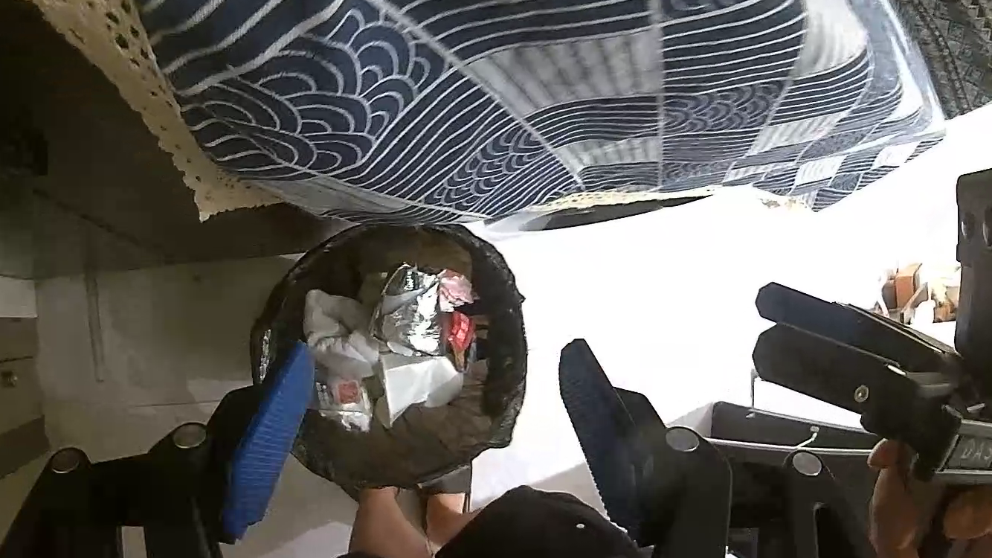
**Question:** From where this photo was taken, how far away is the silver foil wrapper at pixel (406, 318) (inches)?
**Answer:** 16.3 in

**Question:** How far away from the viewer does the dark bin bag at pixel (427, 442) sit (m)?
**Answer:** 0.421 m

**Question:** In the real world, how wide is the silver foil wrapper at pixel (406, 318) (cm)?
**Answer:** 6.0 cm

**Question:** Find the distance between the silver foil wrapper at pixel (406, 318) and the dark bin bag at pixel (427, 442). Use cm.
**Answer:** 13.1 cm

